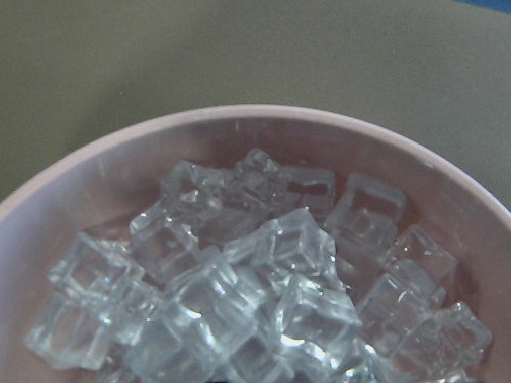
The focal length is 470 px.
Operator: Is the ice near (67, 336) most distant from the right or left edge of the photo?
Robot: right
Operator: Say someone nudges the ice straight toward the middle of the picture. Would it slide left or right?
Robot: right
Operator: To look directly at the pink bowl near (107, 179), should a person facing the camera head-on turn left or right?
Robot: right
